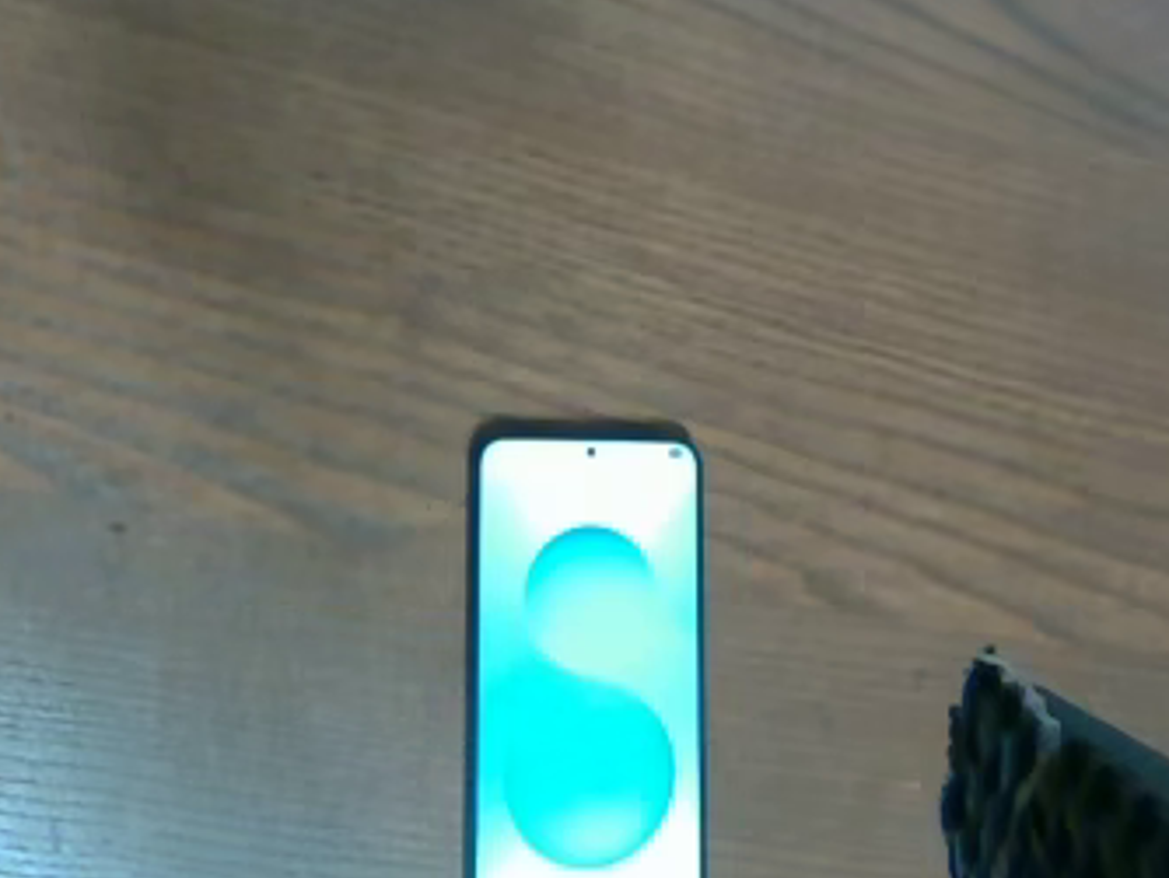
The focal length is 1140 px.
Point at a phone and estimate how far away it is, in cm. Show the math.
Position in the image: (582, 729)
Edges: (467, 694), (701, 694)
Span in the image = 701 - 467 = 234 px
Real span ≈ 7.5 cm
Depth = focal length * real span / span in the image = 1140 * 7.5 / 234 = 36.5 cm
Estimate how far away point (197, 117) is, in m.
0.347
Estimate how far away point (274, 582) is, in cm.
33.6
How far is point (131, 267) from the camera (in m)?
0.337
